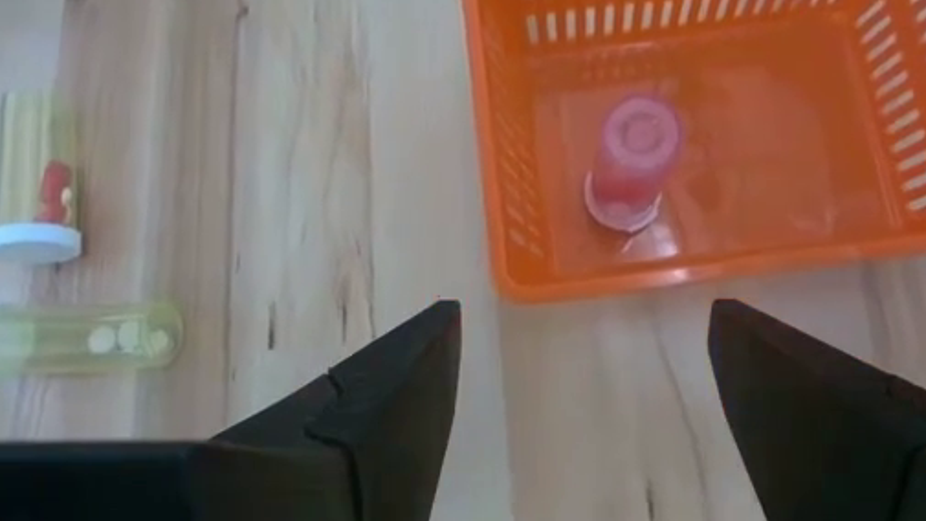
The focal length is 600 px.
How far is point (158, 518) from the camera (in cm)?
3.6
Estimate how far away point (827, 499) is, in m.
0.071
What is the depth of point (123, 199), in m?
0.228
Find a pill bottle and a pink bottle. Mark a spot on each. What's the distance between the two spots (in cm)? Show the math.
Pill bottle: at (11, 342), depth ~ 19.9 cm
Pink bottle: at (640, 145), depth ~ 15.5 cm
Offset across the image ~ 21.3 cm
Depth offset = 19.9 - 15.5 = 4.4 cm
Distance = sqrt(offset across the image**2 + depth offset**2) = sqrt(21.3**2 + 4.4**2) = 21.7 cm
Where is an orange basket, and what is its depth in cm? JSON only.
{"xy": [798, 11], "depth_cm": 22.1}
